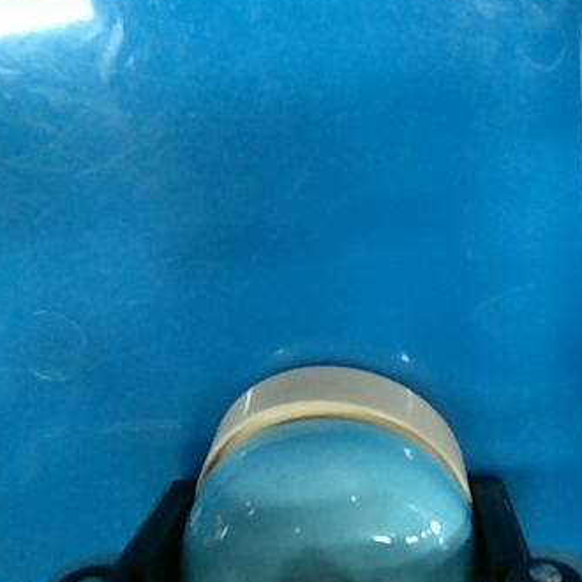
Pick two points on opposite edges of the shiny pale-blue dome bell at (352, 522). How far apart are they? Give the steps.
Physical size ~ 5.3 cm
Endpoints: (187, 522), (471, 522)
Size in the image = 471 - 187 = 284 px
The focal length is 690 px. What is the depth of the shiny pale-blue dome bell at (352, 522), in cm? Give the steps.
Distance = focal length * physical size / size in the image = 690 * 5.3 / 284 = 12.9 cm
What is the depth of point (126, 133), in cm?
13.0
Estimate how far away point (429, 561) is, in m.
0.120
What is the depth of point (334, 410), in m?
0.133
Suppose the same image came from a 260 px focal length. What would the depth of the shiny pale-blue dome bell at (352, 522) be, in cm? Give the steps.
Distance = focal length * physical size / size in the image = 260 * 5.3 / 284 = 4.9 cm
